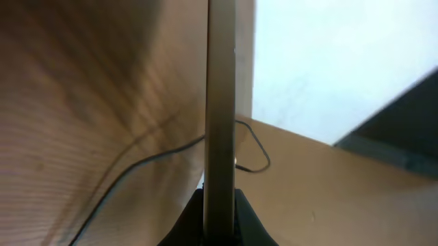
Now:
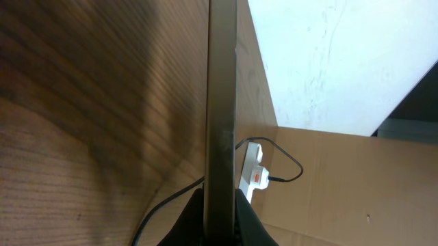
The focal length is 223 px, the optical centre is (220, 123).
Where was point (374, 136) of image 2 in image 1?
[334, 145]
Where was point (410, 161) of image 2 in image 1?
[359, 174]
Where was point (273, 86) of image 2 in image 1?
[257, 78]
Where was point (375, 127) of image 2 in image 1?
[337, 138]
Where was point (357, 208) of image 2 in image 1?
[305, 207]
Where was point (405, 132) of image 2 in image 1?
[361, 148]
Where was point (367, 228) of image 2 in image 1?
[310, 226]
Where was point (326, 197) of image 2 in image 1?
[280, 192]
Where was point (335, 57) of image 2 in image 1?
[322, 63]
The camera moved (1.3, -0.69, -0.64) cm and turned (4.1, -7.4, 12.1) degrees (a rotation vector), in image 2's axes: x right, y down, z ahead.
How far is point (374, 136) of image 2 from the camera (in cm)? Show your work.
Match in image 1: (334, 145)
Lens distortion: small
Corrected for the turn = (334, 145) rotated by (-4.1, 7.4, -12.1) degrees = (378, 134)
Disparity in x = 378 - 374 = 4 px, too small to triangulate
Estimated depth ≈ 84.7 cm
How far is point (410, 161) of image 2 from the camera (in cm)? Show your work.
Match in image 1: (359, 174)
Lens distortion: small
Corrected for the turn = (359, 174) rotated by (-4.1, 7.4, -12.1) degrees = (416, 160)
Disparity in x = 416 - 410 = 6 px, too small to triangulate
Estimated depth ≈ 77.3 cm
